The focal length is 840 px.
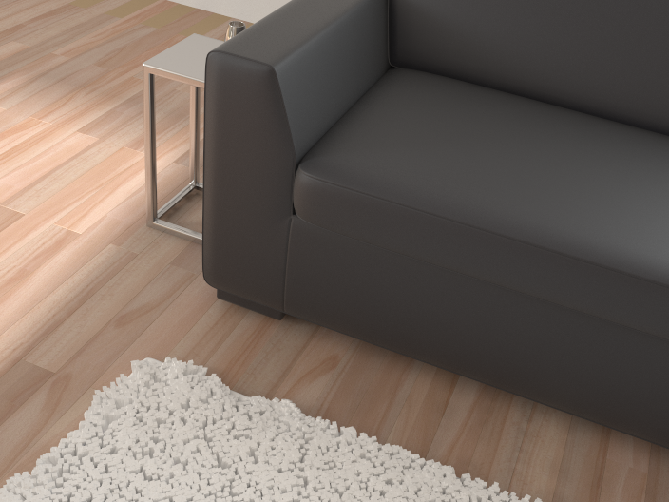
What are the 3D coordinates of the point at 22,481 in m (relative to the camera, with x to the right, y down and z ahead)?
(-0.55, 0.40, 1.57)

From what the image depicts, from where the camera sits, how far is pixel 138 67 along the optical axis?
3003 millimetres

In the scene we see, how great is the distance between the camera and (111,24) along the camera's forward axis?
329 cm

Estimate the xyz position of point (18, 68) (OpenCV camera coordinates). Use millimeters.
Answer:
(-1082, -627, 2904)

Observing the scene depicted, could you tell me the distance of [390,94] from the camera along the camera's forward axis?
1.95m

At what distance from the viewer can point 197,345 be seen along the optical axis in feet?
6.26

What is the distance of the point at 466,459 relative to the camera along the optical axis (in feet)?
5.62

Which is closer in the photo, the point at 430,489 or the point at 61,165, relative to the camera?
the point at 430,489

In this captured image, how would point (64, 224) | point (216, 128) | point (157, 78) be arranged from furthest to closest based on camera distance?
point (157, 78), point (64, 224), point (216, 128)

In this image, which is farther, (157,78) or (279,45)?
(157,78)

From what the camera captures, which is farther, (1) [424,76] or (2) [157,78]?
(2) [157,78]

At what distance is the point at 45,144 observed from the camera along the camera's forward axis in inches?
99.6

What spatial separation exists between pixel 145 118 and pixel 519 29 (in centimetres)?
93

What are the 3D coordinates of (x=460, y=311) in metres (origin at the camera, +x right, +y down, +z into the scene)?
(0.26, 0.12, 1.72)

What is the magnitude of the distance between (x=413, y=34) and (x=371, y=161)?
523 mm

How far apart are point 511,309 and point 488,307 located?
5cm

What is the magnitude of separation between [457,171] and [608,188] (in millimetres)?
314

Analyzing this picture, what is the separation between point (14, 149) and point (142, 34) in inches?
37.0

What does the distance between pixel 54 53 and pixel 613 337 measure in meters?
2.27

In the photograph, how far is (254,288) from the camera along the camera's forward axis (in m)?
1.92

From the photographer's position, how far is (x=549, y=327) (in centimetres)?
165

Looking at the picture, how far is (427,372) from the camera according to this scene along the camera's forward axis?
6.24 feet

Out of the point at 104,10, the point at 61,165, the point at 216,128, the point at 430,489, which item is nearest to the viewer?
the point at 430,489
